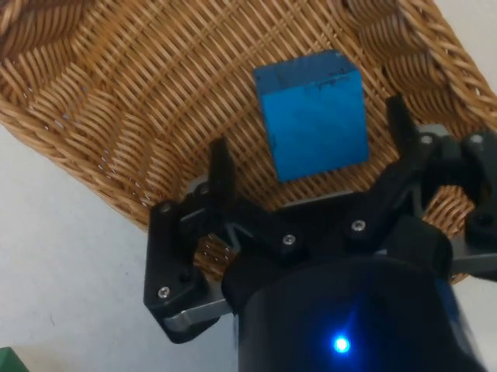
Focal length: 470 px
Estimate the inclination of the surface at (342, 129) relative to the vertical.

89°.

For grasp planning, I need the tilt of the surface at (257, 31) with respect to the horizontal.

3°.

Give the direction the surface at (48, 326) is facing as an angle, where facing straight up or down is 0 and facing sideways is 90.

0°.

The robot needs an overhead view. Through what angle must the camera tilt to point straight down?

31°.

